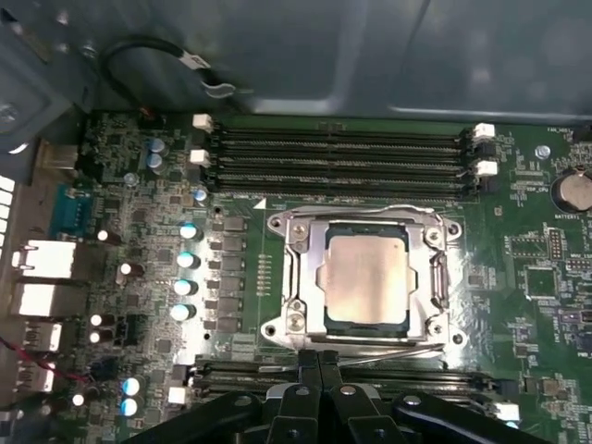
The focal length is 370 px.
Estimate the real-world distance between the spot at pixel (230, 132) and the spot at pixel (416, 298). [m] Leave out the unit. 0.131
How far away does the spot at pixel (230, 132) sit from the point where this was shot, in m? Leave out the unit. 0.203
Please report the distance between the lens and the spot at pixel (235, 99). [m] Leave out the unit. 0.202
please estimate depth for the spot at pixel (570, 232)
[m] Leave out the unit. 0.194
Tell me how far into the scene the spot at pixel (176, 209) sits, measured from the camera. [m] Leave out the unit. 0.199
